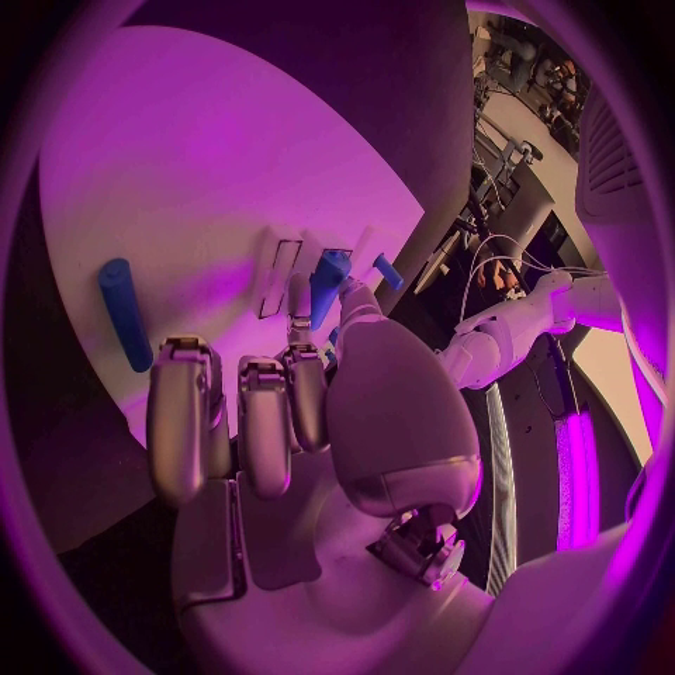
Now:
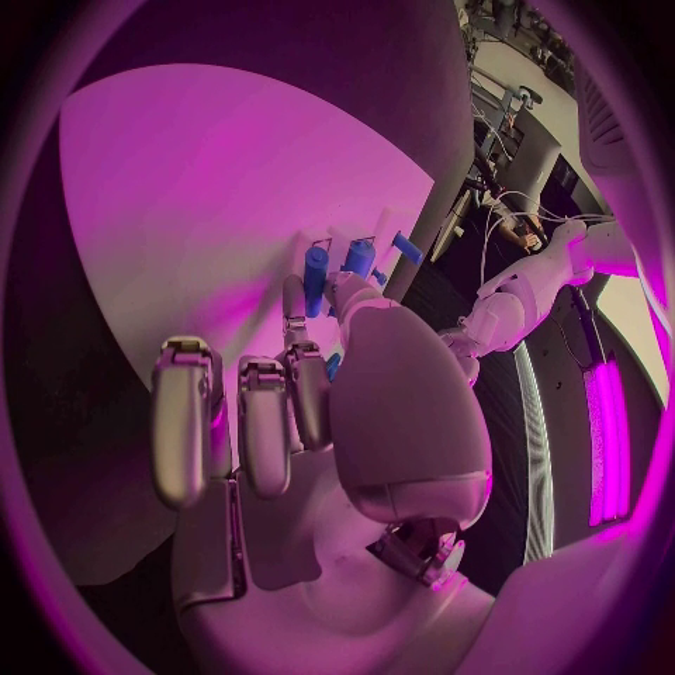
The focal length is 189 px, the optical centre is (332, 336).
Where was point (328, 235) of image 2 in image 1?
[299, 237]
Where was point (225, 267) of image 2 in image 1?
[184, 248]
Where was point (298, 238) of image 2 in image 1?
[267, 233]
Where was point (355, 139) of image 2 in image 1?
[343, 144]
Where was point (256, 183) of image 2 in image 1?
[227, 165]
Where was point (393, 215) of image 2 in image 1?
[376, 235]
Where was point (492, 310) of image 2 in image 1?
[467, 348]
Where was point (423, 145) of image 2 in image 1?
[418, 171]
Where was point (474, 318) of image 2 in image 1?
[449, 353]
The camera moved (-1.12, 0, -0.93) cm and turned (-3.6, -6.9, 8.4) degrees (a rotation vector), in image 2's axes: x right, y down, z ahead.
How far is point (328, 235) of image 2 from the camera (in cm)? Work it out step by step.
Same point in image 1: (299, 237)
Lens distortion: too large to triangulate
Depth ≈ 12.2 cm
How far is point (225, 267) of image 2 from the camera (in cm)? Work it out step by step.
Same point in image 1: (184, 248)
Lens distortion: too large to triangulate
Depth ≈ 8.8 cm
